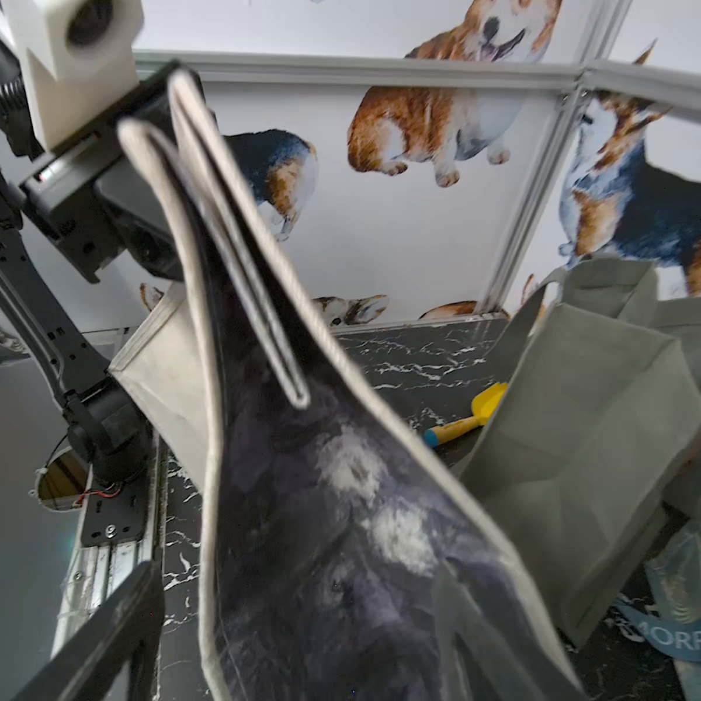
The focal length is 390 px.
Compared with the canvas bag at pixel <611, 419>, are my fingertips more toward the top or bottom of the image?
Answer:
The fingertips are closer to the bottom edge than the canvas bag at pixel <611, 419>.
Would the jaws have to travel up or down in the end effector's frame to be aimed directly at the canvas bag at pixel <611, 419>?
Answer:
In the gripper's frame, pointing straight at the canvas bag at pixel <611, 419> requires the gripper to move down.
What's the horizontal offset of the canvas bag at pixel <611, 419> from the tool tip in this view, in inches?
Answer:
10.9 in right to line up with the canvas bag at pixel <611, 419>.
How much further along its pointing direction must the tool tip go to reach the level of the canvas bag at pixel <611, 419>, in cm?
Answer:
23.0 cm from the fingertips.
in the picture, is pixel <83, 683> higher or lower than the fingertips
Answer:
In the picture, pixel <83, 683> appears lower than the fingertips.
